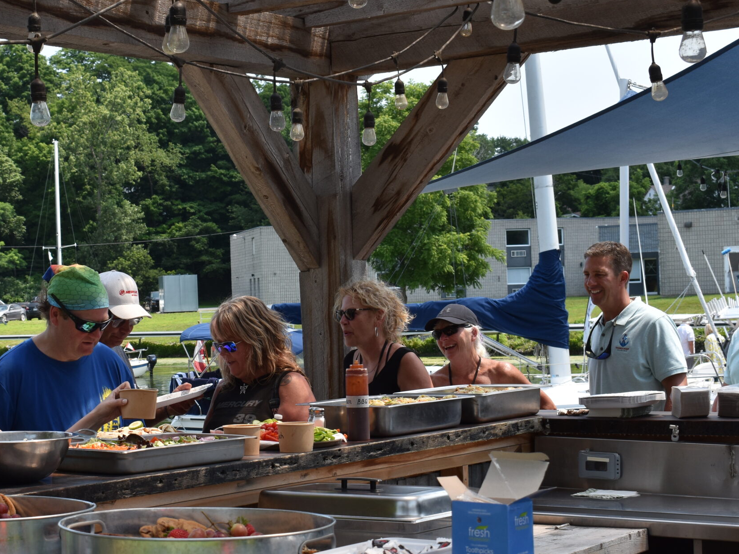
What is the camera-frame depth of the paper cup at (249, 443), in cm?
320.3
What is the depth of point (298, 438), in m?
3.262
